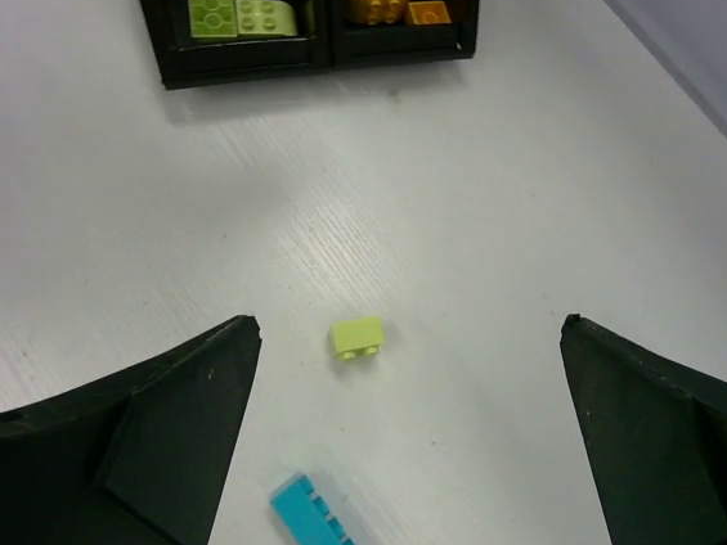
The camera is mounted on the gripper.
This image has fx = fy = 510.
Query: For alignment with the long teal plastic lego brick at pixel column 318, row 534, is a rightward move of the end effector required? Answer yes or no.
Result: no
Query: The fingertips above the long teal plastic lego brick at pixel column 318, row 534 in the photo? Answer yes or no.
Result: yes
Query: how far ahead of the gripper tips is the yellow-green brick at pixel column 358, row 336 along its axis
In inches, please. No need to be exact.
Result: 4 inches
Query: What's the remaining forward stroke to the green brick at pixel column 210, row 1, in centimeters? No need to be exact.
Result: 31 centimeters
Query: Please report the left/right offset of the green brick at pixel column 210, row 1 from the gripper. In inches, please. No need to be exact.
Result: left: 6 inches
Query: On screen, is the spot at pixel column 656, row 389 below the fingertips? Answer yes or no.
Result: yes
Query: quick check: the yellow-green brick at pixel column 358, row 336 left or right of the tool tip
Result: left
